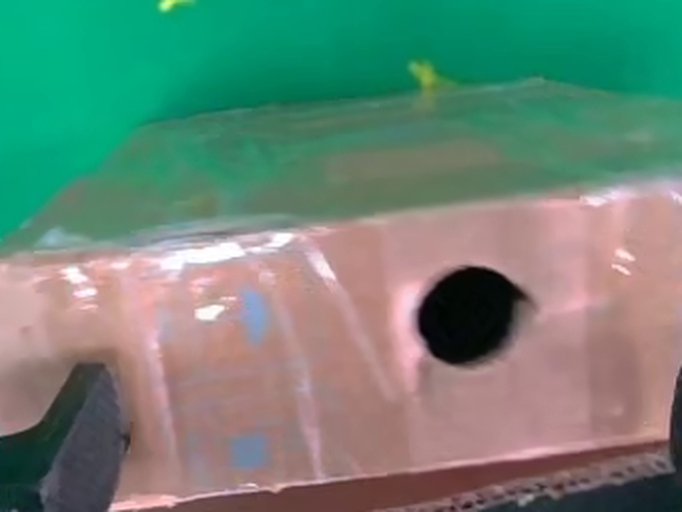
The spot at pixel (261, 370) from the spot at pixel (588, 27), distance (centimeters)? -> From the spot at pixel (261, 370) to the spot at pixel (588, 27) it is 25.4 centimeters.
The spot at pixel (229, 444) from the spot at pixel (311, 268), distance (centimeters)? -> From the spot at pixel (229, 444) to the spot at pixel (311, 268) it is 3.4 centimeters.
The spot at pixel (13, 390) from the spot at pixel (131, 284), distance (centimeters)? -> From the spot at pixel (13, 390) to the spot at pixel (131, 284) it is 2.8 centimeters.
How much further away from here is the spot at pixel (588, 27) than the spot at pixel (131, 284) (centimeters)? -> From the viewpoint, the spot at pixel (588, 27) is farther than the spot at pixel (131, 284) by approximately 20.6 centimeters.
Can you tell how far the spot at pixel (311, 268) is from the camera (centimeters)? -> The spot at pixel (311, 268) sits 14.6 centimeters from the camera.
Tell me the distance from the viewpoint to the spot at pixel (91, 49). I need it in centimeters. -> As far as I can tell, the spot at pixel (91, 49) is 35.1 centimeters from the camera.
Camera-to-spot at pixel (261, 370) range (centimeters)? -> The range from the camera to the spot at pixel (261, 370) is 14.9 centimeters.
How far does the camera sit from the spot at pixel (13, 390) (centimeters)? -> The z-distance from the camera to the spot at pixel (13, 390) is 14.8 centimeters.
